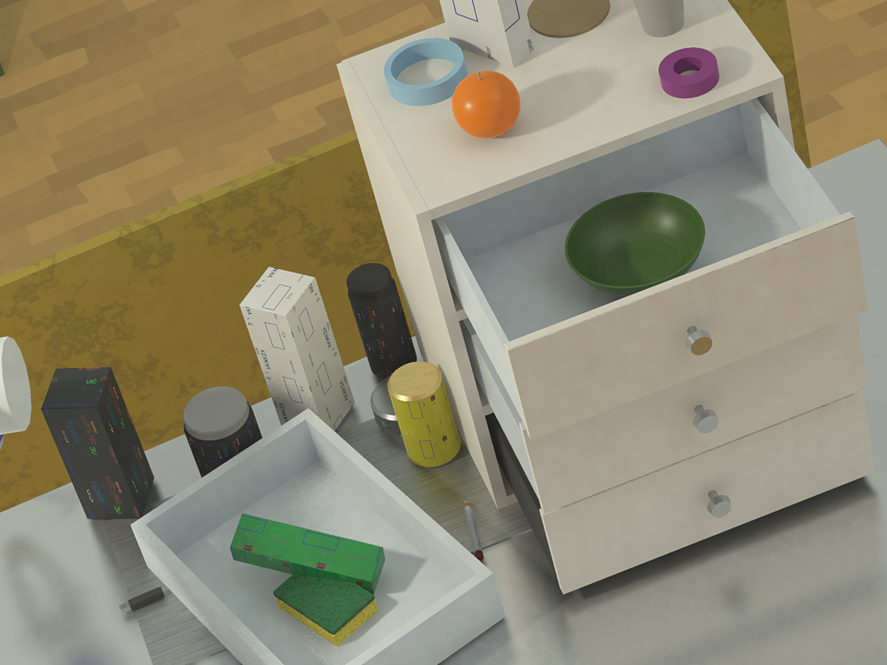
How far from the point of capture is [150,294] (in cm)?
379.5

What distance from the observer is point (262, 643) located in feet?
10.807

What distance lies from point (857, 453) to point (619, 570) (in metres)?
0.301

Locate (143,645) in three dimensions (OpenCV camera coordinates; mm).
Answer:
(-351, 365, 3338)

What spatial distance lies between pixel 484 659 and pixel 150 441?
886 millimetres

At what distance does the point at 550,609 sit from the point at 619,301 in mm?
480

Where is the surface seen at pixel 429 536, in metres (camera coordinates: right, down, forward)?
(-0.017, 0.235, 3.283)

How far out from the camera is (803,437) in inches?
126.03

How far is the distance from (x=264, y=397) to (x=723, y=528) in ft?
3.048

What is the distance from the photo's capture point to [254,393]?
3.966 m

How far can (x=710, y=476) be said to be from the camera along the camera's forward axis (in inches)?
125.75

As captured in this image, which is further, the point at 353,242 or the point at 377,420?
the point at 353,242

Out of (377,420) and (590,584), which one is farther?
(377,420)

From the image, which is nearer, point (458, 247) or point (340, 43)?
point (458, 247)

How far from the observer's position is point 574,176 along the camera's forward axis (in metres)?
3.195

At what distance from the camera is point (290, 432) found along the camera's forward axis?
343.9cm

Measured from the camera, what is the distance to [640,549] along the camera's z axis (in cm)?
323.1
